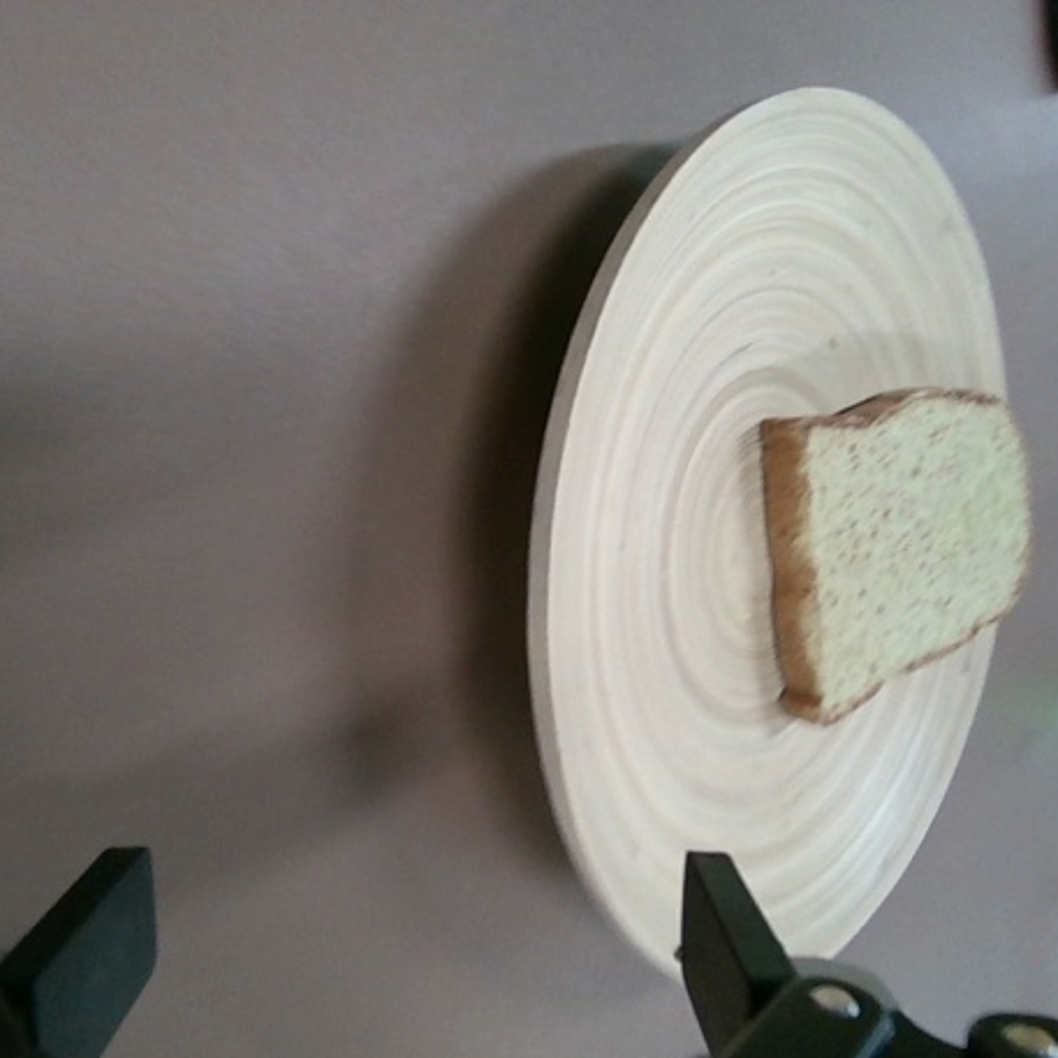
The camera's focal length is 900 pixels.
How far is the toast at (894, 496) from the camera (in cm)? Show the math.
Physical size ≈ 11.3 cm
Edge pixels: (886, 393), (909, 672)
Apparent size = √((909 - 886)² + (672 - 393)²) = 280 px
Distance = focal length × physical size / apparent size = 900 × 11.3 / 280 = 36.3 cm
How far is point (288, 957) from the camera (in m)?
0.22
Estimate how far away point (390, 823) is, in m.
0.24
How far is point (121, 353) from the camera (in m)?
0.18
